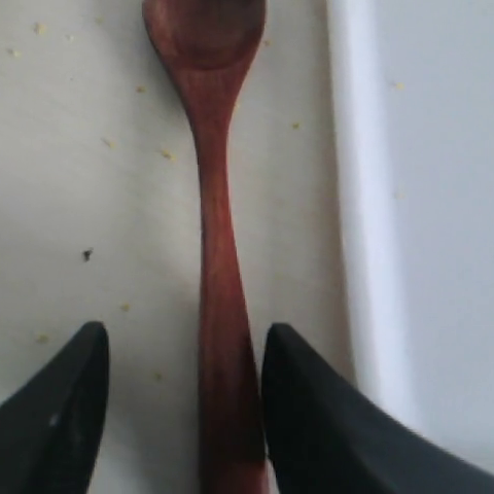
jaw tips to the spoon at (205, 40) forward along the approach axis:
0.07 m
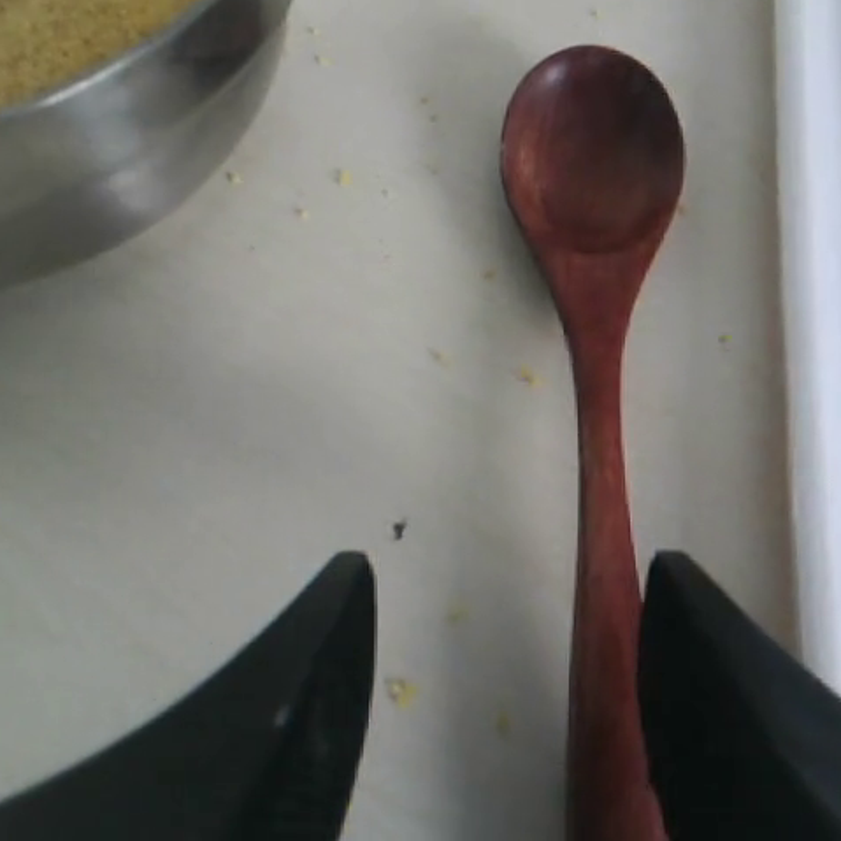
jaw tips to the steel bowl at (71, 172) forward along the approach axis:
0.03 m
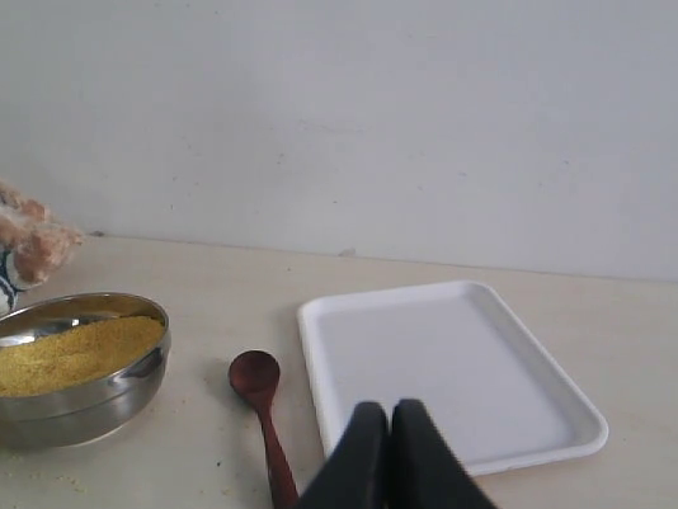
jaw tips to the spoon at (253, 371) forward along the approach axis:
0.35 m
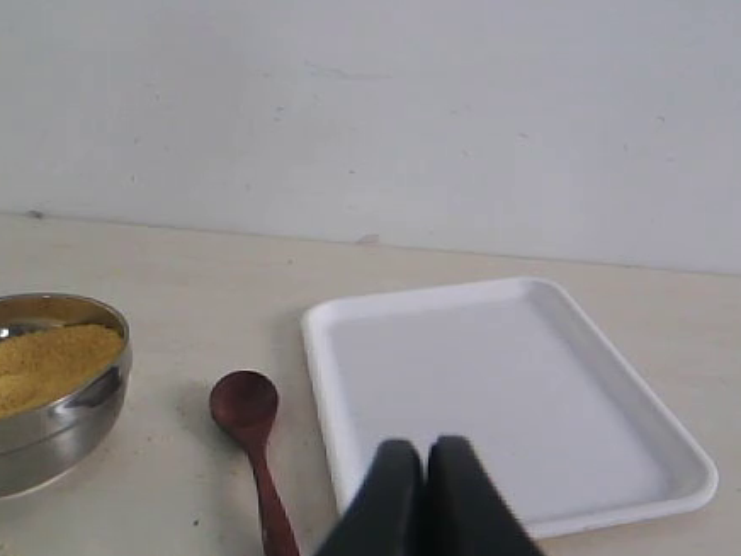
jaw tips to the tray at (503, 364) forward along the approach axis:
0.40 m
